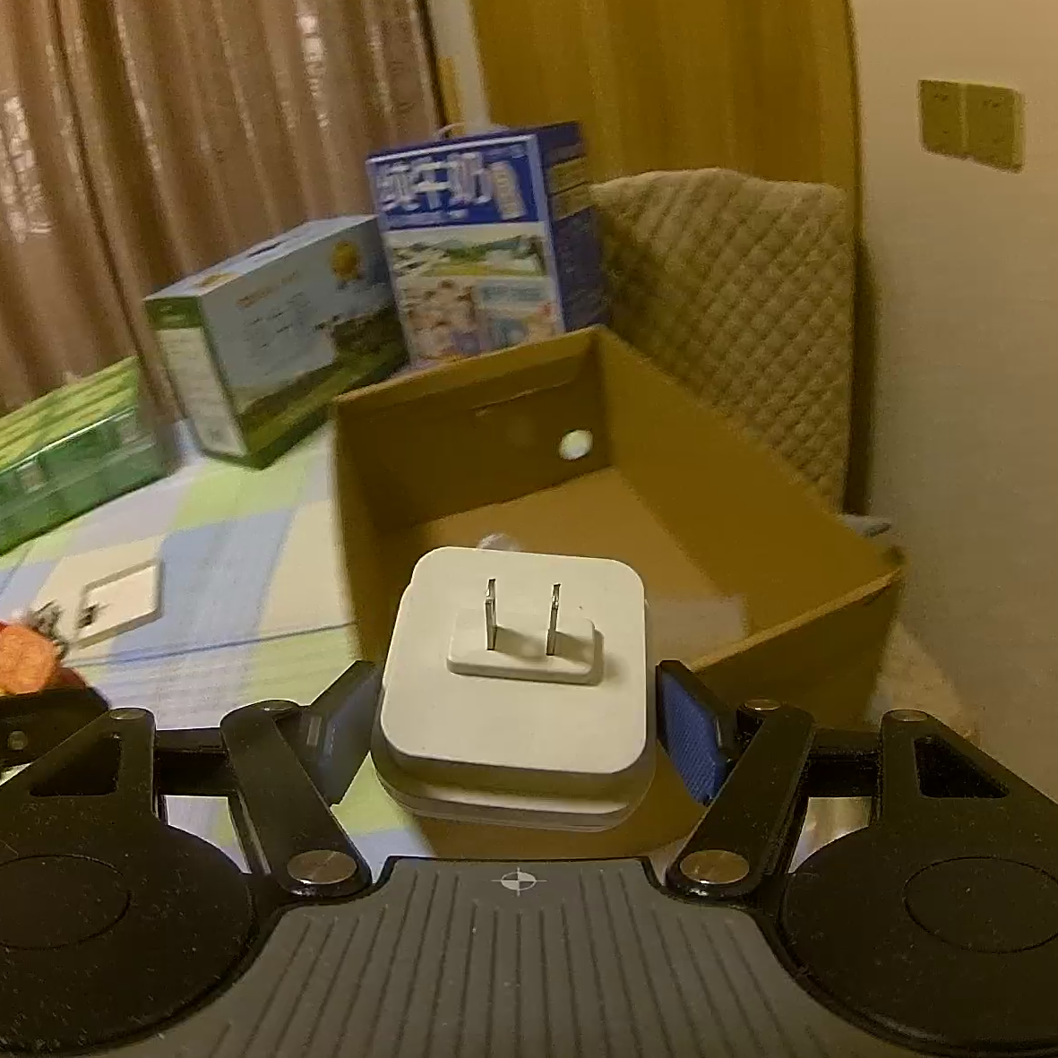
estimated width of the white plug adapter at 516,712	50 millimeters.
